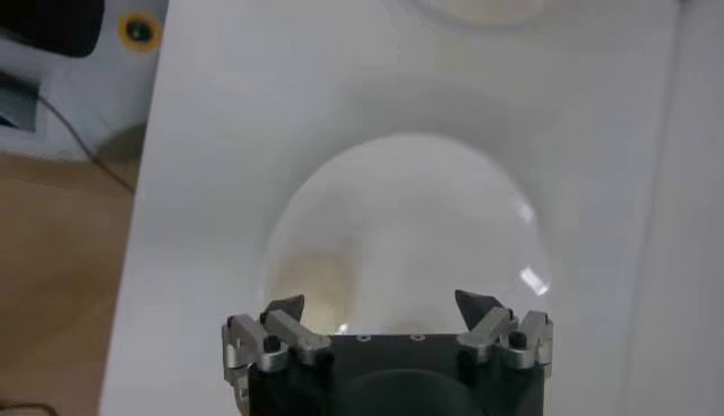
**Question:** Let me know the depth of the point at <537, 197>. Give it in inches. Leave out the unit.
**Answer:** 17.8

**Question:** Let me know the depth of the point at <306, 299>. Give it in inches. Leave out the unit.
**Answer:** 14.8

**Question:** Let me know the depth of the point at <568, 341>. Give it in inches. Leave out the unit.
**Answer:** 18.6

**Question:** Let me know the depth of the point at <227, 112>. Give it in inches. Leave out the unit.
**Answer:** 14.2

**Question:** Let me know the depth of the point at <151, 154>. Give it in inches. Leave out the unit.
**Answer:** 13.6

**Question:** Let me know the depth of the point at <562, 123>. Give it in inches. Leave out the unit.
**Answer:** 17.9

